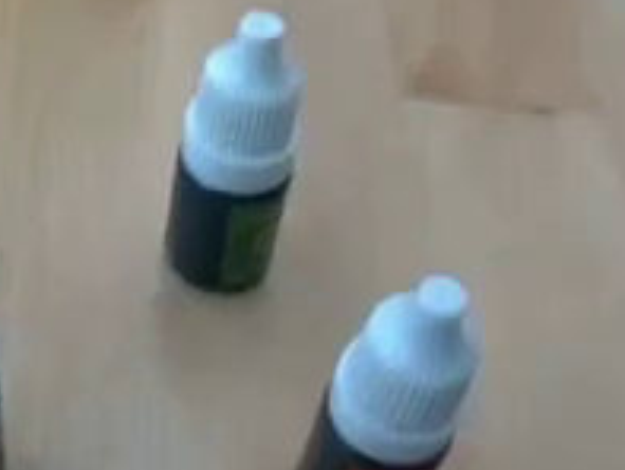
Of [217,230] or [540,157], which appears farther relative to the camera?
[540,157]

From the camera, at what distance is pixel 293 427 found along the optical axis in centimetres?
16.2

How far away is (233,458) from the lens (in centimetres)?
15.5

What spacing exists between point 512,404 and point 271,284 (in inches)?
1.81

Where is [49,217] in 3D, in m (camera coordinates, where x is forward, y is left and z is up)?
(0.181, 0.047, 0.003)

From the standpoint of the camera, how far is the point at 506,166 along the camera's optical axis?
21.2cm

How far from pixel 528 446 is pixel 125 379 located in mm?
66

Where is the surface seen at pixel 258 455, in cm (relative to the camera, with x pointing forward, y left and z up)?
(15.7, 0.8, -3.4)

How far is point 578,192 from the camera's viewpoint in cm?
21.1

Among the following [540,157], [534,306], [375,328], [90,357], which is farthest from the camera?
[540,157]

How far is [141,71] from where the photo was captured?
21.0 centimetres

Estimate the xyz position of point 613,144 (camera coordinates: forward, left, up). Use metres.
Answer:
(0.223, -0.062, 0.018)

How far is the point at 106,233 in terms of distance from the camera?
0.592 ft

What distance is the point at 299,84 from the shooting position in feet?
0.507

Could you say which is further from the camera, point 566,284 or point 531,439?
point 566,284

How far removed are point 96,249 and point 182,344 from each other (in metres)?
0.024

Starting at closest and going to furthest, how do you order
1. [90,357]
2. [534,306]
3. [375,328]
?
1. [375,328]
2. [90,357]
3. [534,306]

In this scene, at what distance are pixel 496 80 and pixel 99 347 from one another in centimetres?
11.1

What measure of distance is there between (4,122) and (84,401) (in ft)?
0.208

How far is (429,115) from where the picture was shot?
0.714ft

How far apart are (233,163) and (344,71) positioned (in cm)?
7.3

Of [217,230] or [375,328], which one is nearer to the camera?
[375,328]

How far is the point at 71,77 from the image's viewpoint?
205 millimetres
